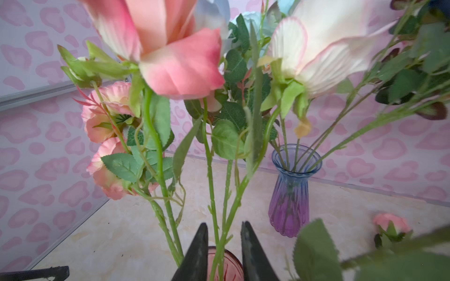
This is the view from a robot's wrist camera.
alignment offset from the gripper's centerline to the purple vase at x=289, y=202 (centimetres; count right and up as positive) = (16, -21)
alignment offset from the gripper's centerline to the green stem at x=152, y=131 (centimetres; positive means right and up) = (-5, 4)
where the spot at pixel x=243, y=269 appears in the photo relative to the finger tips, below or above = below
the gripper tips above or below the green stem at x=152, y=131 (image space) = below
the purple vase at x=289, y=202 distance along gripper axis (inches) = 8
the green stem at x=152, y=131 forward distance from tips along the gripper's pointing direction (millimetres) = 44
